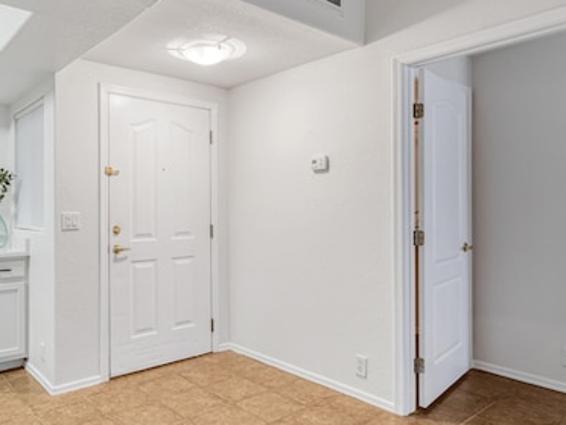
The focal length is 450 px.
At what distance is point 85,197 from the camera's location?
296cm

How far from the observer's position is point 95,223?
3.00 metres

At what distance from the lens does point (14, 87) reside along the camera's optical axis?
10.1 feet

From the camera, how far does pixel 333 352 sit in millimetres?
3092

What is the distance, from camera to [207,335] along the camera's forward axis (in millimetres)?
3710

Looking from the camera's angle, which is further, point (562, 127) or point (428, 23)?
point (562, 127)

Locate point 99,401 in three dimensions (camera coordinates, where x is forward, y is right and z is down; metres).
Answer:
(2.72, -1.17, 1.20)

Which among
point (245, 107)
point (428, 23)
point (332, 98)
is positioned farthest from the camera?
point (245, 107)

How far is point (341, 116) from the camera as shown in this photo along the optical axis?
9.92ft

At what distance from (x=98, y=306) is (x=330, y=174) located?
6.07ft

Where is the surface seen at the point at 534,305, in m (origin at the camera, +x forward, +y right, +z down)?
(3.42, 1.73, 0.65)

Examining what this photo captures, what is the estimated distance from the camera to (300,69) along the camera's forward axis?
3258 mm

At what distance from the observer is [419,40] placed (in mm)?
2642

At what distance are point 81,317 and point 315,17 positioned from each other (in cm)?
240

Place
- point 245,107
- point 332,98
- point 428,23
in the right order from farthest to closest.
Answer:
1. point 245,107
2. point 332,98
3. point 428,23

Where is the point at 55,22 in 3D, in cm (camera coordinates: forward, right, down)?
(205, -110, -92)

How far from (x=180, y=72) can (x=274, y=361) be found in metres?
2.32

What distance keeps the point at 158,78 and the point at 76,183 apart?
1.05 meters

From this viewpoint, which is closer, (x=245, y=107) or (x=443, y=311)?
(x=443, y=311)

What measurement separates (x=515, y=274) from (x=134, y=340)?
9.21 feet

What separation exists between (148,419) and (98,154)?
5.78 ft

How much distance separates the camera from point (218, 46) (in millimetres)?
2661

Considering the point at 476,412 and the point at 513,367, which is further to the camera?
the point at 513,367
